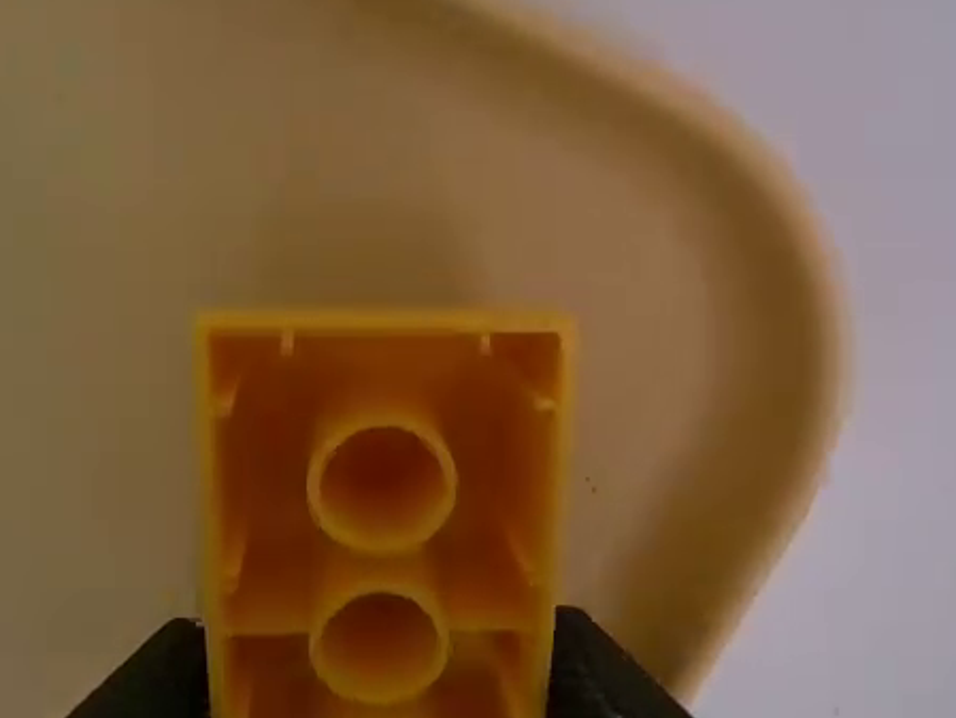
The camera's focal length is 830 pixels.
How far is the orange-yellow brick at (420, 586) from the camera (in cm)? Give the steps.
True size ≈ 3.3 cm
Opposite edges: (203, 586), (554, 586)
Size in the image = 554 − 203 = 351 px
Distance = focal length × true size / size in the image = 830 × 3.3 / 351 = 7.8 cm
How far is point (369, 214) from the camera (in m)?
0.090
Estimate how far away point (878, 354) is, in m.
0.098
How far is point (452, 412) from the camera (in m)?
0.083
